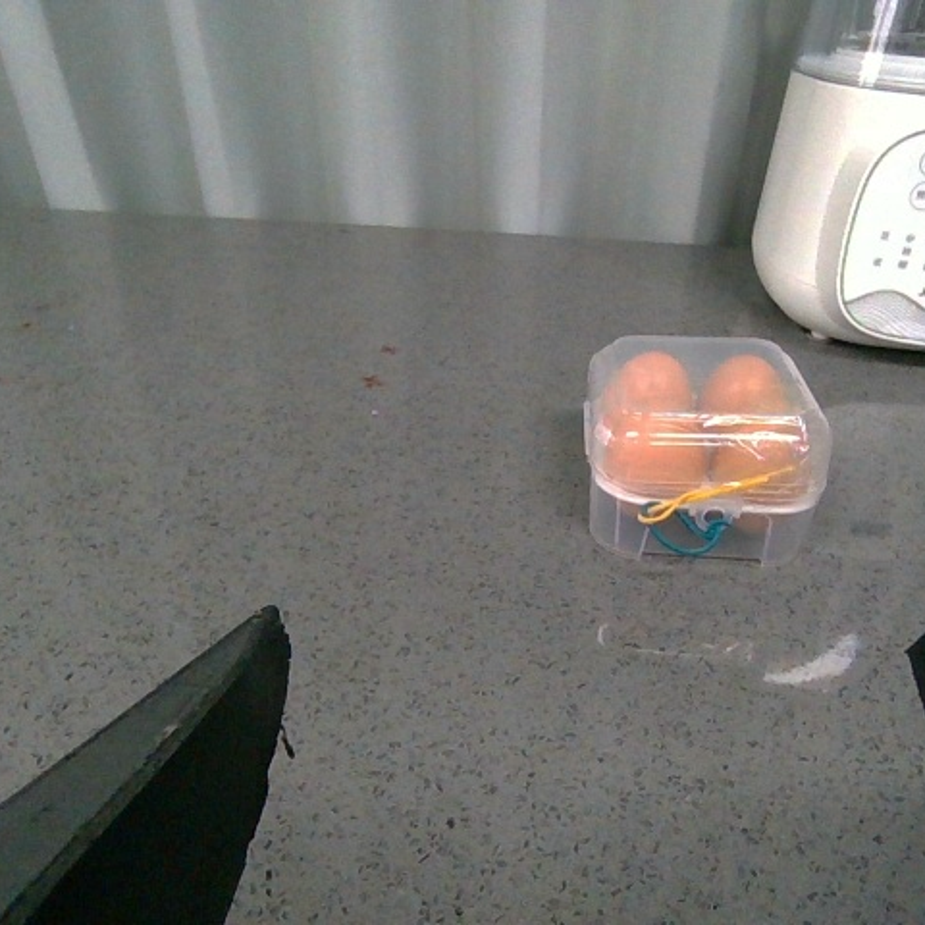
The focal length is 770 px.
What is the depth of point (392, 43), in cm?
66.6
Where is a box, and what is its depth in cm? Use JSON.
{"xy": [708, 428], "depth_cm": 30.6}
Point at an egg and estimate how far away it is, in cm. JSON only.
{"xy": [656, 453], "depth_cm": 30.8}
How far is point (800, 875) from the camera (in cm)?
21.5
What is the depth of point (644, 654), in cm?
28.5
